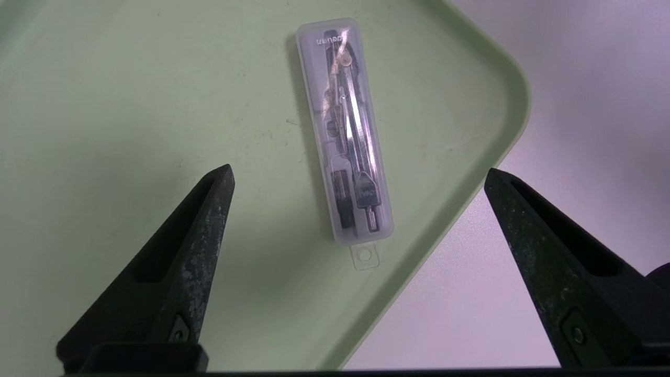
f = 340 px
Prompt: Before I pick it up, is the translucent case near <328, 38> wider than 5 cm?
Response: no

Prompt: what length is the translucent case near <328, 38>
Response: 13 cm

Prompt: The translucent case near <328, 38> and the green tray near <152, 89>: distance?
Response: 10 cm

Prompt: Give me the range from the camera to the green tray near <152, 89>.
Response: 19 cm

